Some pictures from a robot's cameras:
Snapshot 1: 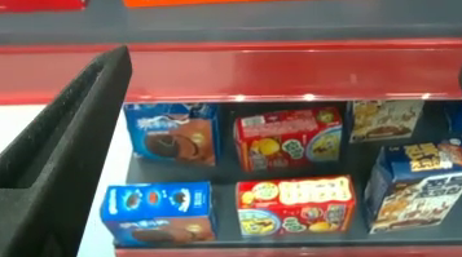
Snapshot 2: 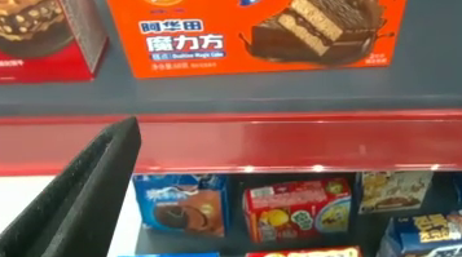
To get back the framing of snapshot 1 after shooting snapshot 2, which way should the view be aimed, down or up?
down
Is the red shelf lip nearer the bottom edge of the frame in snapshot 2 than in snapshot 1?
yes
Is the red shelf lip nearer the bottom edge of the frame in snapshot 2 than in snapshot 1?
yes
